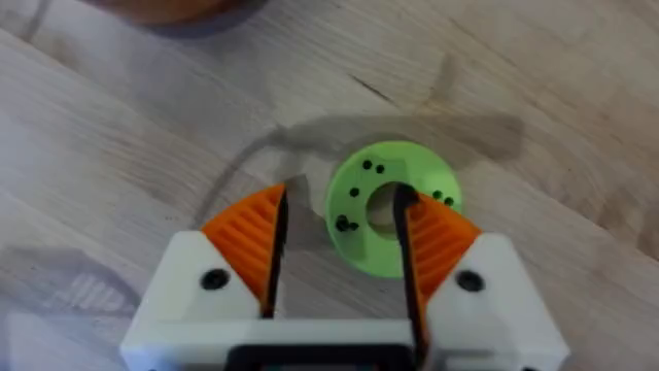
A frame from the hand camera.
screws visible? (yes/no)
yes

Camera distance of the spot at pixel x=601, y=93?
25.4 cm

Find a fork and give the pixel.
not in this picture

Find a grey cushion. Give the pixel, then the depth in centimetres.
can't see any grey cushion

